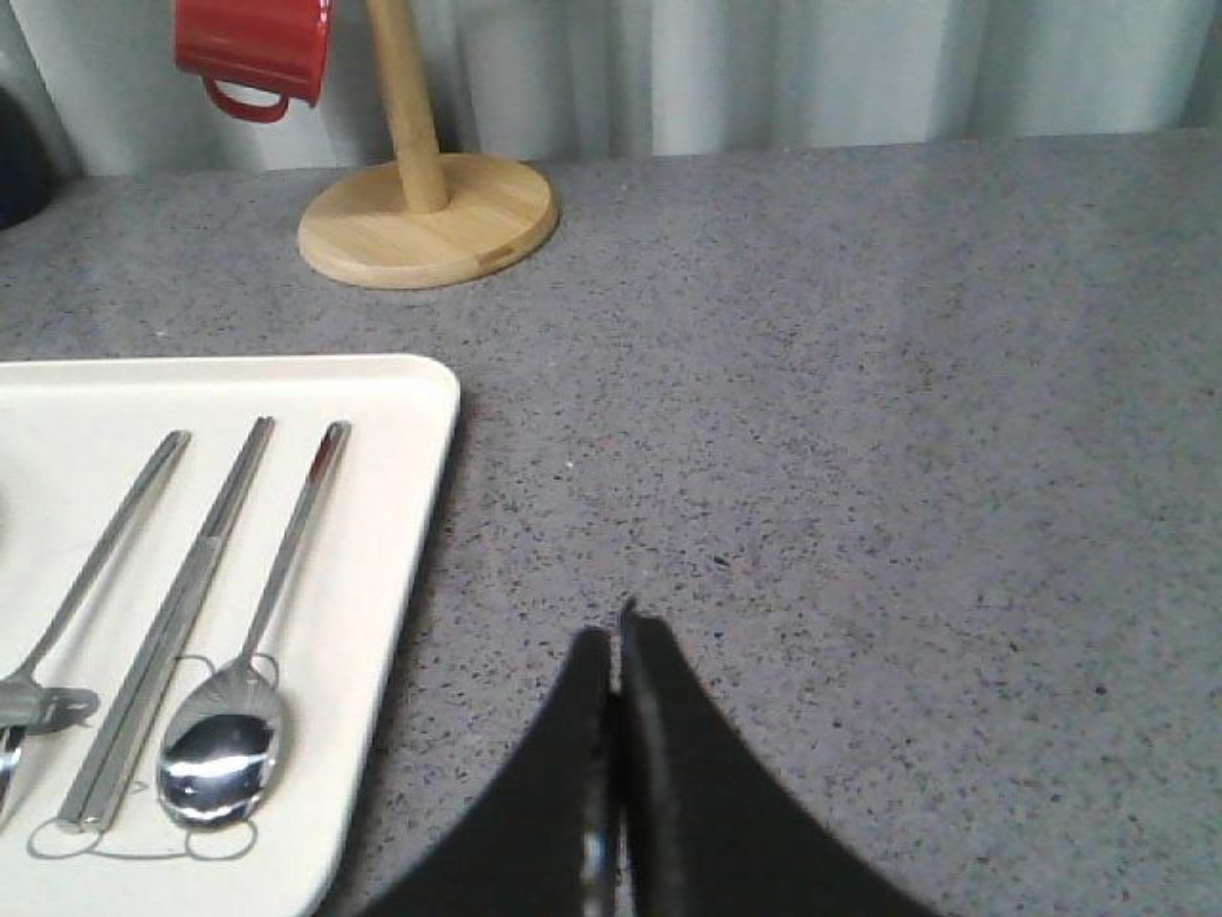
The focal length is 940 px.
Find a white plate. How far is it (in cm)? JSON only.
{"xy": [83, 425], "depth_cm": 42.4}
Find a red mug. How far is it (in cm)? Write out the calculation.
Position in the image: (264, 46)
Edges: (176, 61), (323, 61)
Apparent size = 323 − 176 = 147 px
Real size ≈ 6.8 cm
Distance = focal length × real size / apparent size = 940 × 6.8 / 147 = 43.5 cm
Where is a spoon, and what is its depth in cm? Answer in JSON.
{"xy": [222, 740], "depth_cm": 28.4}
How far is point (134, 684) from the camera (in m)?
0.312
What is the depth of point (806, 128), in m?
0.609
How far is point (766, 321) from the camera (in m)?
0.460
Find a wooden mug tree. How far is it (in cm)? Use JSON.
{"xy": [417, 220], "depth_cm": 53.7}
